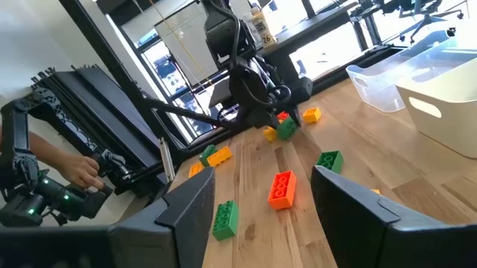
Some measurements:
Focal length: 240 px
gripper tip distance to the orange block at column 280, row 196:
11in.
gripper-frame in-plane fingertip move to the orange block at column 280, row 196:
2in right, 6in down.
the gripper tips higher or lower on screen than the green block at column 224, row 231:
Higher.
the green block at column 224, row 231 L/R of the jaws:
Left.
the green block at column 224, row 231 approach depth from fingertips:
8in.
